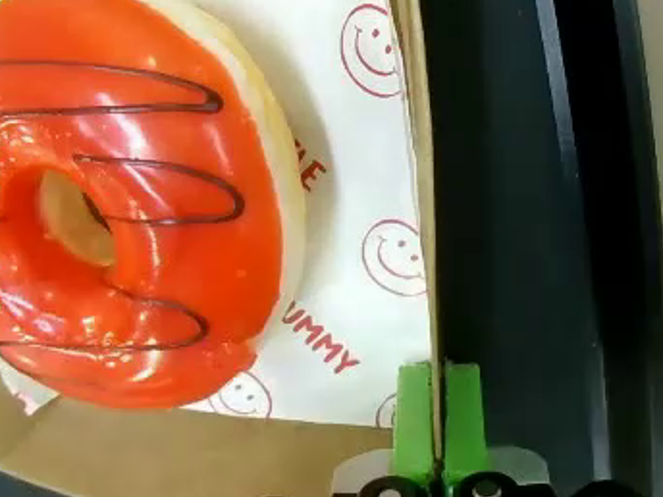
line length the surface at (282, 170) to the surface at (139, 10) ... 0.04 m.
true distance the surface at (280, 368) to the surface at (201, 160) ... 0.06 m.
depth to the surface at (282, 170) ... 0.13 m.
